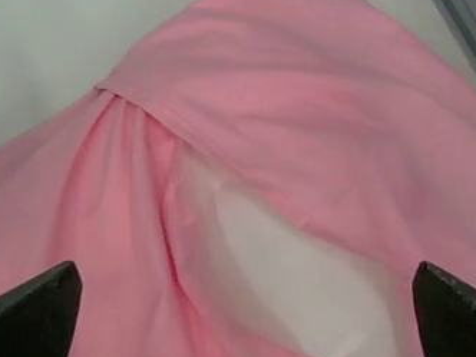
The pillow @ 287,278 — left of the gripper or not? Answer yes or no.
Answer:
No
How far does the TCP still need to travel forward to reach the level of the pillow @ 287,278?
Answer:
10.0 centimetres
